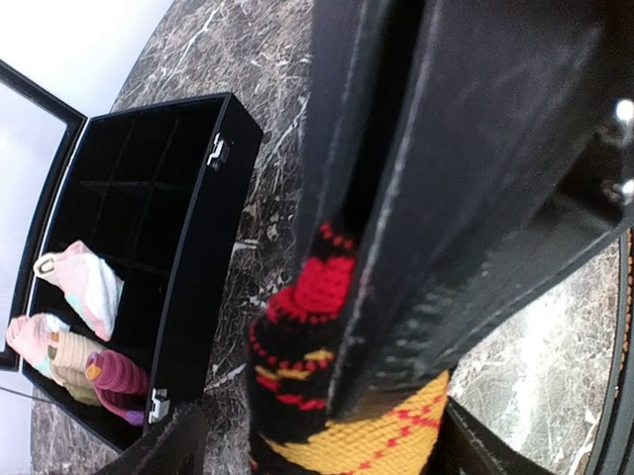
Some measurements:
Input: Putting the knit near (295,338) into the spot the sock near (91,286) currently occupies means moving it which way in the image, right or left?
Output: left
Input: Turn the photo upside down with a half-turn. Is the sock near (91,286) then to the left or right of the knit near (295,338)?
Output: right
